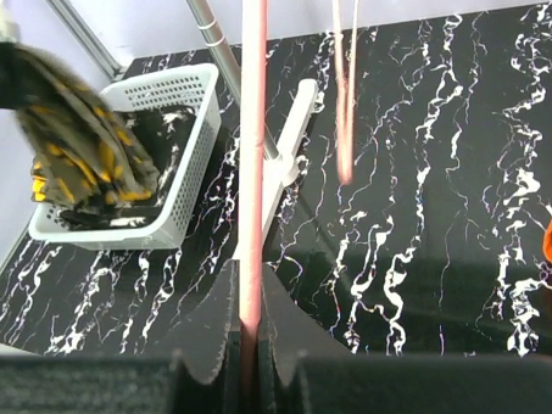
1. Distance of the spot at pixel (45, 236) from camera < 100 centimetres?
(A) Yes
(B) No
A
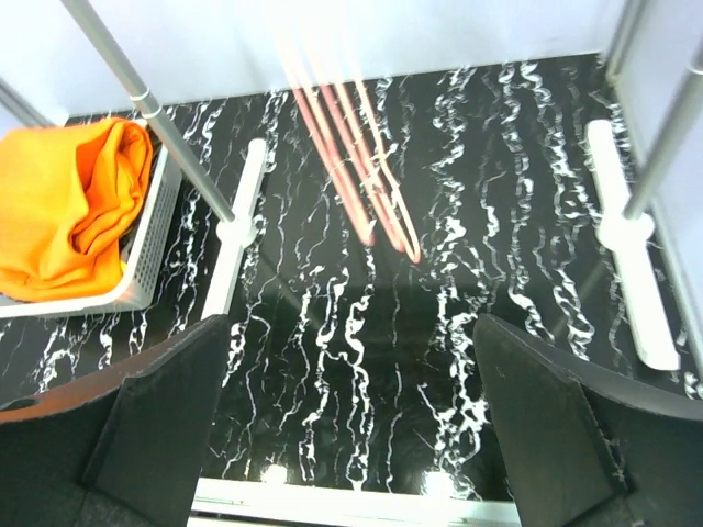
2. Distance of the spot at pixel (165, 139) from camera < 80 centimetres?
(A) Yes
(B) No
A
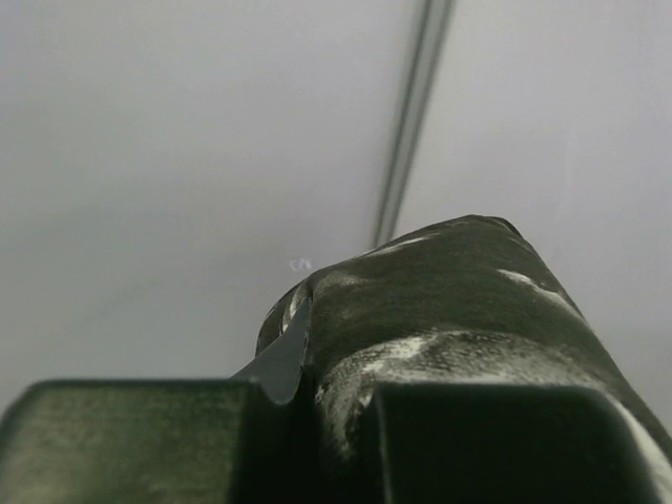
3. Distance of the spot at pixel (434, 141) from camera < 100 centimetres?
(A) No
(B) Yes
B
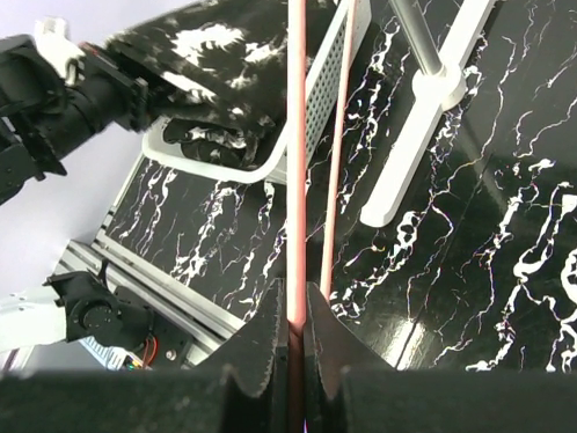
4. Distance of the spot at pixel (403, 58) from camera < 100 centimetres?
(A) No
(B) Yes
B
